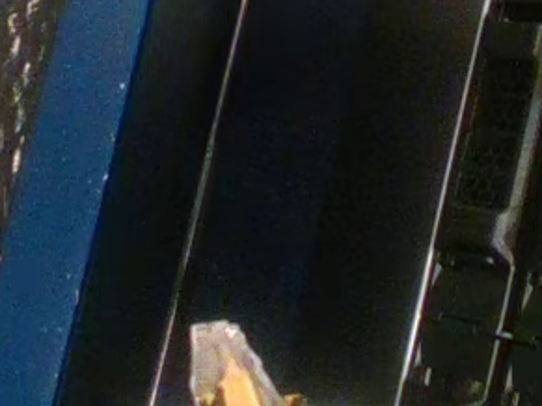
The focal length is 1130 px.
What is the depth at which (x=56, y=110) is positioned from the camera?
0.356 meters

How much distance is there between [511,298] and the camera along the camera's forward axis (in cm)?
31.2

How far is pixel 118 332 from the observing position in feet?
1.284

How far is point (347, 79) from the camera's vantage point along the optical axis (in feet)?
1.537

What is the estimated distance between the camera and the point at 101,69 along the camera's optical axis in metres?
0.368

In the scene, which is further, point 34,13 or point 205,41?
point 205,41

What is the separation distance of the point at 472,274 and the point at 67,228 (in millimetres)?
137

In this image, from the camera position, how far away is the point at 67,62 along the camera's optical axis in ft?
1.172

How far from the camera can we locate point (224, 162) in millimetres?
408

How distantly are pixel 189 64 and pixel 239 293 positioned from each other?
0.296ft

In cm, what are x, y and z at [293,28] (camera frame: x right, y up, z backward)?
(0.8, 6.6, -43.0)

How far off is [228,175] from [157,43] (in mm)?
54

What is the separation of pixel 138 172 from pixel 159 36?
0.048m

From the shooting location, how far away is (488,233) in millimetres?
316

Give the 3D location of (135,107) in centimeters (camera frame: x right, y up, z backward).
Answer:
(-4.7, 3.3, -39.3)

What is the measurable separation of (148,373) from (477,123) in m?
0.150

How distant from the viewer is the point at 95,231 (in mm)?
389

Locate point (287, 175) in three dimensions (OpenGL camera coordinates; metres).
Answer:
(0.007, 0.011, -0.444)

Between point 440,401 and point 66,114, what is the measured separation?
0.147 m
